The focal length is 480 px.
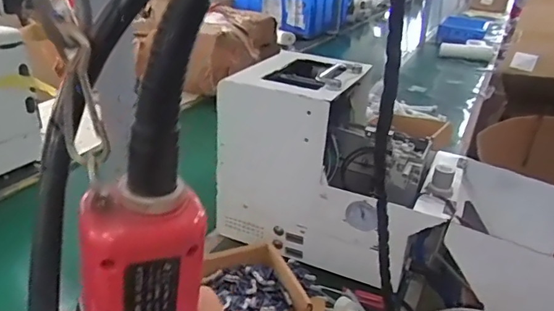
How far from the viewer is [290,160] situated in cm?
67.5

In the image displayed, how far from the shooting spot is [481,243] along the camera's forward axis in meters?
0.60

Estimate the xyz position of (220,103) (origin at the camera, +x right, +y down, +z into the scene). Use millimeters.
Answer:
(-81, -75, 691)

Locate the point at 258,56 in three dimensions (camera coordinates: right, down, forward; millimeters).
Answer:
(-58, -305, 1491)

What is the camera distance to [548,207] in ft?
2.59

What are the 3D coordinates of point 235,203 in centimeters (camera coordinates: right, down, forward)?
(-6.3, 7.3, 74.3)

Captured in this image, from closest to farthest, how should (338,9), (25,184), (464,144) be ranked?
(25,184)
(464,144)
(338,9)

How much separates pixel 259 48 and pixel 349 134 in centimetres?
85.2

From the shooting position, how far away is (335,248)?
2.299 ft

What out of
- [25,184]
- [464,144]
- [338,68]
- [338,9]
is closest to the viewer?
[338,68]

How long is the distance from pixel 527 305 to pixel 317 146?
33.3cm

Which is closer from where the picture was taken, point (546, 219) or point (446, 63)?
point (546, 219)

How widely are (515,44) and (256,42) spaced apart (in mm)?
1199

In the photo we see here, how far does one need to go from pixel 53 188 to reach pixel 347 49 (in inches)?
104.75

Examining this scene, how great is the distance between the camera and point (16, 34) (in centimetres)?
87.2

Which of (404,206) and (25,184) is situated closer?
(404,206)

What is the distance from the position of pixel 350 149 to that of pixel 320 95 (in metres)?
0.14

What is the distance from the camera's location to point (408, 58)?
224.3 cm

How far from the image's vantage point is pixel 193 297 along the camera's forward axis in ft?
0.56

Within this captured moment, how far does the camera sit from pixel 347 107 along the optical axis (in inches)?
29.77

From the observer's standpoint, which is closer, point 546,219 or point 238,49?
point 546,219

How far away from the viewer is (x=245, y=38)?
1.46 meters

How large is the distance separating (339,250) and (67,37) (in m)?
0.61
